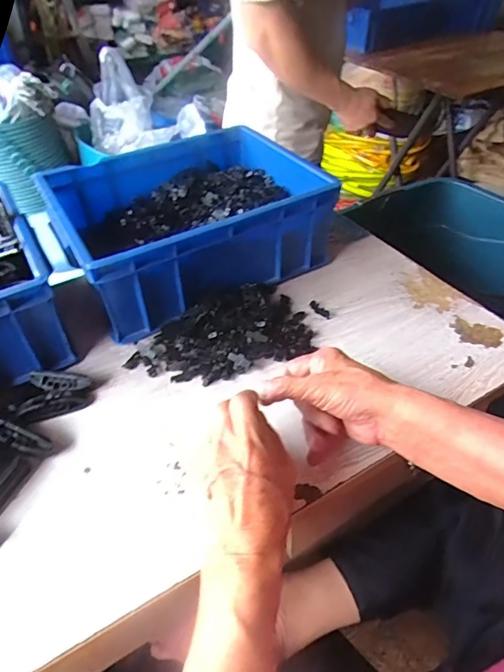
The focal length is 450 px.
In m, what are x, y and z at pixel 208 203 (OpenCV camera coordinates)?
(-0.066, -0.200, 0.672)

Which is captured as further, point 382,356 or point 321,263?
point 321,263

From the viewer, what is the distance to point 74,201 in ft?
2.145

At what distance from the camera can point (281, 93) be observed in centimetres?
99.3

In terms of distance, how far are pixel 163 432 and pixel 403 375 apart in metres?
0.274

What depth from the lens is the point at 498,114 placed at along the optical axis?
2.024 meters

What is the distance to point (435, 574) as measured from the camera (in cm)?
53.6

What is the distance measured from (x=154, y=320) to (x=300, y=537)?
31.9cm

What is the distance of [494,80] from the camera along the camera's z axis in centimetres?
133.8

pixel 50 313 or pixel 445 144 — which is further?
pixel 445 144

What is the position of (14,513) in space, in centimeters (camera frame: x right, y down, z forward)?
(-21.3, 16.0, 40.2)

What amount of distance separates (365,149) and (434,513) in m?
1.925

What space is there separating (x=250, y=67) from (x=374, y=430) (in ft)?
3.192

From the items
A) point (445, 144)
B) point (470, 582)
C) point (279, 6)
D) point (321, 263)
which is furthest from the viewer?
point (445, 144)

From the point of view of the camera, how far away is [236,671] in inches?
11.14

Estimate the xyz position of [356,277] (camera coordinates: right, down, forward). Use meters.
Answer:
(0.148, -0.083, 0.636)

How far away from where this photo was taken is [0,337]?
461mm

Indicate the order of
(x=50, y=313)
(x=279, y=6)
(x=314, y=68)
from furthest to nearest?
(x=314, y=68), (x=279, y=6), (x=50, y=313)

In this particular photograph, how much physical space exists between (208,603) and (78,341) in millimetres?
349

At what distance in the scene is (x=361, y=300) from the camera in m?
0.604

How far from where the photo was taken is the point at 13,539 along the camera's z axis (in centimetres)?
38.3

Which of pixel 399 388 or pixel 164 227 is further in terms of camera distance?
pixel 164 227

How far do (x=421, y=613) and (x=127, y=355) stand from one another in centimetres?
46.4
